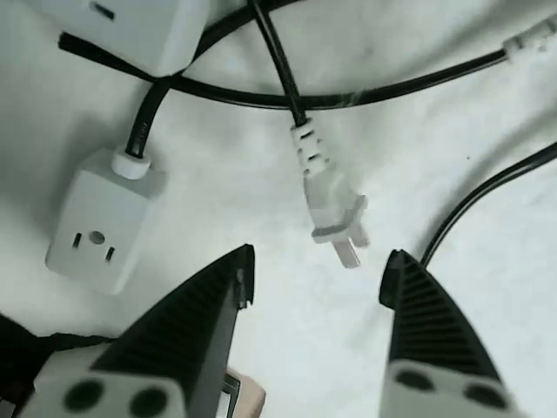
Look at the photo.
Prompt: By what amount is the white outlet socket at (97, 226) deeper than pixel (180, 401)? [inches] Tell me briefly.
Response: I'd say 2.6in.

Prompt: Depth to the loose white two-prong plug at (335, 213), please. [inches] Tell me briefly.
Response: Somewhere near 4.9in.

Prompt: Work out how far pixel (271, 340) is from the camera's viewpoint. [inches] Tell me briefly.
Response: Pixel (271, 340) sits about 7.5in away.

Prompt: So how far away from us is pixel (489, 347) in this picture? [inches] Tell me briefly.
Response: The camera is 7.1in from pixel (489, 347).

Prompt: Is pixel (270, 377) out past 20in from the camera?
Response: No

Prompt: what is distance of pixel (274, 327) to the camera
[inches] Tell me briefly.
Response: Roughly 7.3in from the viewpoint.

